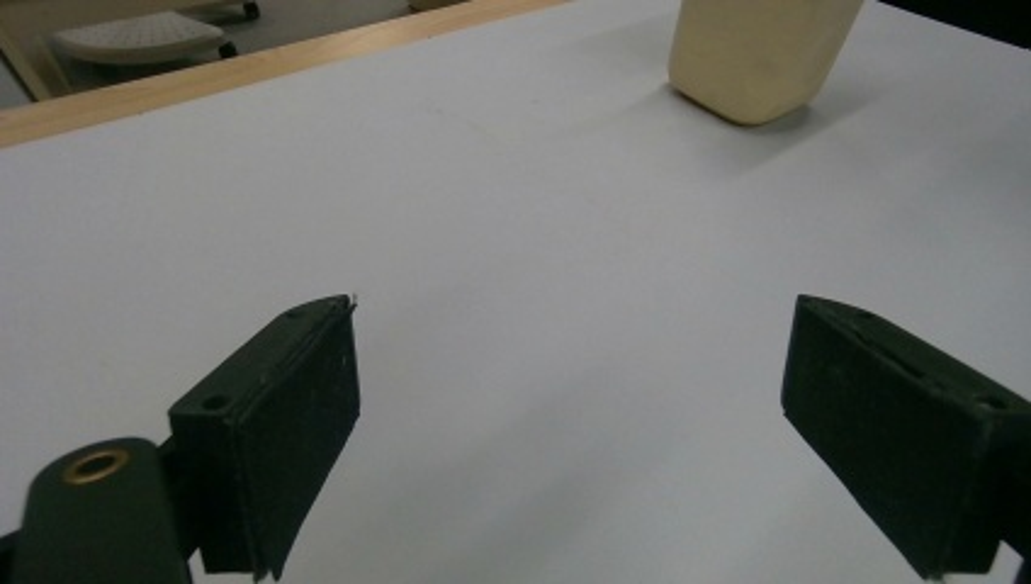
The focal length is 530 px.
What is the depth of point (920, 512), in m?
0.068
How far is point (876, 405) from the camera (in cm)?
7.4
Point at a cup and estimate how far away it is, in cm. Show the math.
Pixel: (762, 57)
Edge pixels: (669, 63), (832, 63)
Apparent size = 832 - 669 = 163 px
Physical size ~ 9.4 cm
Distance = focal length * physical size / apparent size = 530 * 9.4 / 163 = 30.6 cm
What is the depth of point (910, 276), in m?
0.245
